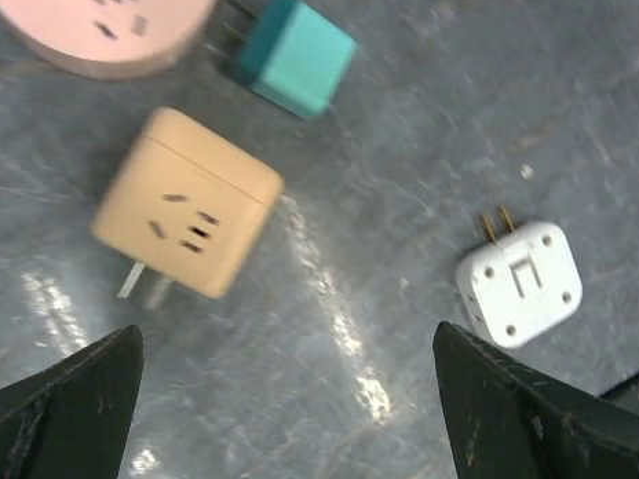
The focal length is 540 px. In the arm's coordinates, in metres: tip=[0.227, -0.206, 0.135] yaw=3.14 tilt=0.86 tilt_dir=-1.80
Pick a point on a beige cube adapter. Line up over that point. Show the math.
Beige cube adapter: at (189, 201)
Where the gripper would land: (226, 298)
Error right in the picture ≈ -0.022 m
Error up in the picture ≈ 0.043 m
Picture right, in the arm's axes = (cos(yaw), sin(yaw)) = (cos(3.14), sin(3.14)) = (-1.000, 0.002)
Picture up, in the arm's axes = (-sin(yaw), cos(yaw)) = (-0.002, -1.000)
Move = error right * picture right + error up * picture up = -0.022 * (-1.000, 0.002) + 0.043 * (-0.002, -1.000) = (0.022, -0.043) m
New position = tip + move = (0.227, -0.206) + (0.022, -0.043) = (0.249, -0.249) m
Length of the move = sqrt(0.022^2 + (-0.043)^2) = 0.048 m
Lined up before the move (within 0.02 m)? 0.048 >= 0.02, so no
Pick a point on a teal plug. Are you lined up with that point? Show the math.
Teal plug: at (292, 59)
Where the gripper would land: (226, 298)
Error right in the picture ≈ 0.027 m
Error up in the picture ≈ 0.109 m
Picture right, in the arm's axes = (cos(yaw), sin(yaw)) = (cos(3.14), sin(3.14)) = (-1.000, 0.002)
Picture up, in the arm's axes = (-sin(yaw), cos(yaw)) = (-0.002, -1.000)
Move = error right * picture right + error up * picture up = 0.027 * (-1.000, 0.002) + 0.109 * (-0.002, -1.000) = (-0.027, -0.109) m
New position = tip + move = (0.227, -0.206) + (-0.027, -0.109) = (0.200, -0.315) m
Length of the move = sqrt((-0.027)^2 + (-0.109)^2) = 0.112 m
Lined up (within 0.02 m)? 0.112 >= 0.02, so no
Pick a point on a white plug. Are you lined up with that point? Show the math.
White plug: at (519, 284)
Where the gripper would land: (226, 298)
Error right in the picture ≈ 0.158 m
Error up in the picture ≈ 0.004 m
Picture right, in the arm's axes = (cos(yaw), sin(yaw)) = (cos(3.14), sin(3.14)) = (-1.000, 0.002)
Picture up, in the arm's axes = (-sin(yaw), cos(yaw)) = (-0.002, -1.000)
Move = error right * picture right + error up * picture up = 0.158 * (-1.000, 0.002) + 0.004 * (-0.002, -1.000) = (-0.158, -0.004) m
New position = tip + move = (0.227, -0.206) + (-0.158, -0.004) = (0.069, -0.210) m
Length of the move = sqrt((-0.158)^2 + (-0.004)^2) = 0.158 m
Lined up (within 0.02 m)? 0.158 >= 0.02, so no
